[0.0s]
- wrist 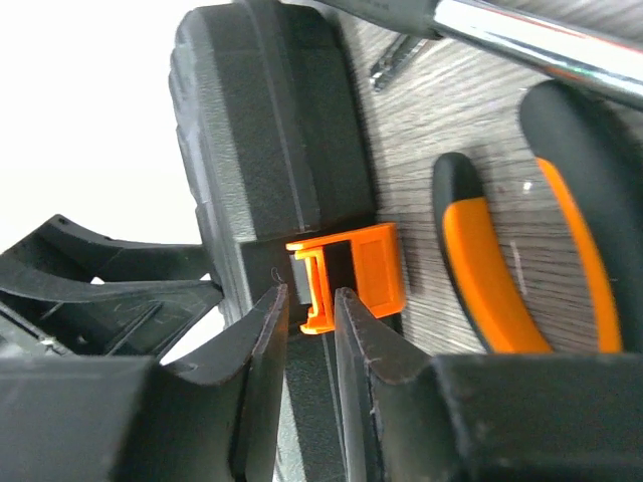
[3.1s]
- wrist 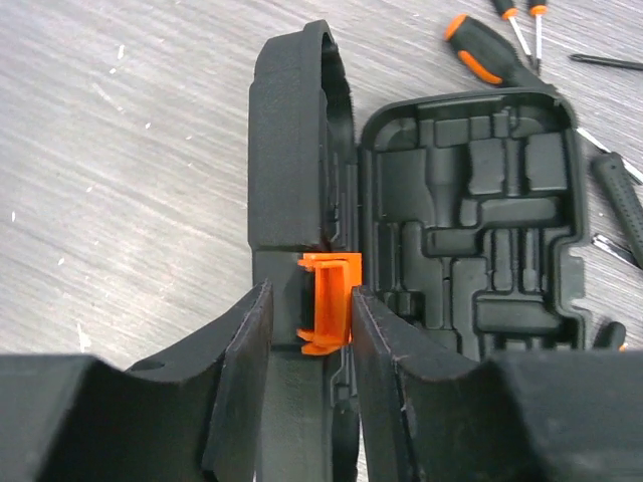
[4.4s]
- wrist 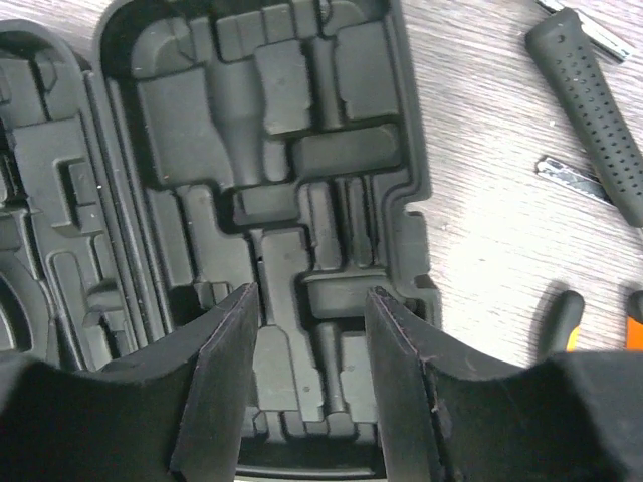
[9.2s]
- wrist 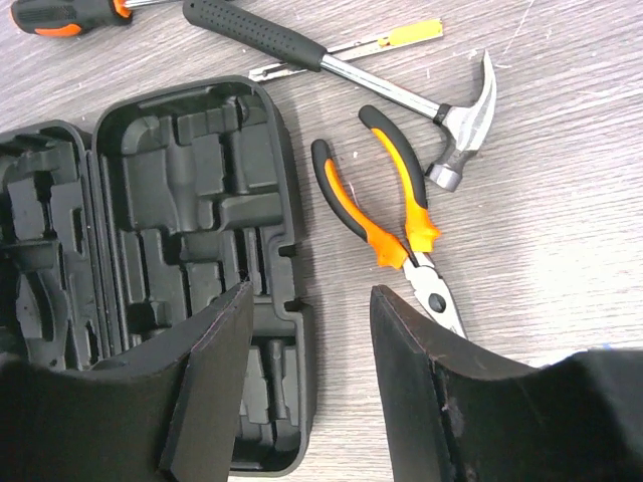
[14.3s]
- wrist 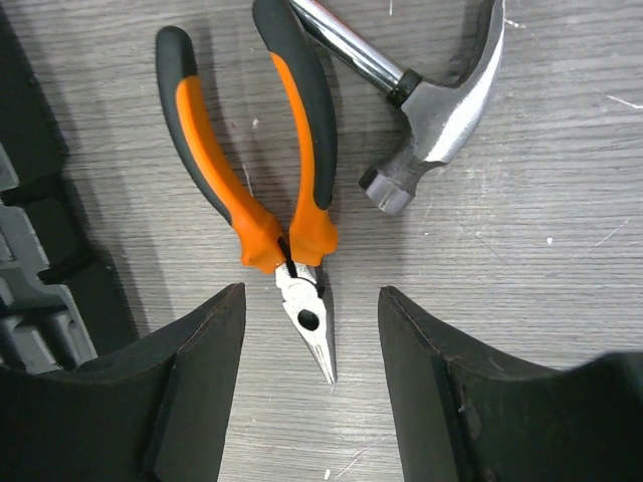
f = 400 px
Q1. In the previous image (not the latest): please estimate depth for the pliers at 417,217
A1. about 0.222m

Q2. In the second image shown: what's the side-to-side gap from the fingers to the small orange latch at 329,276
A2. 0.007m right

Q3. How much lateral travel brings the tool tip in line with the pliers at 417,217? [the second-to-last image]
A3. 0.059m right

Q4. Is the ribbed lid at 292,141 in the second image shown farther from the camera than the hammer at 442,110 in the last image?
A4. yes

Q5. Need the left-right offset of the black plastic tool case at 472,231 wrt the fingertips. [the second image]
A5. 0.111m right

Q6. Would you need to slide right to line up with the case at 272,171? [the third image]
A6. no

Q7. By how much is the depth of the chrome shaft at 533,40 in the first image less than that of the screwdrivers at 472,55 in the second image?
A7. 0.215m

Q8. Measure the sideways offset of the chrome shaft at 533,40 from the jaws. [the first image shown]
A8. 0.049m right

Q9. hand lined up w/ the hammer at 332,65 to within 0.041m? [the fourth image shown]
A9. yes

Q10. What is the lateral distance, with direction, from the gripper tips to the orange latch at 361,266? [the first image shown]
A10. 0.020m right

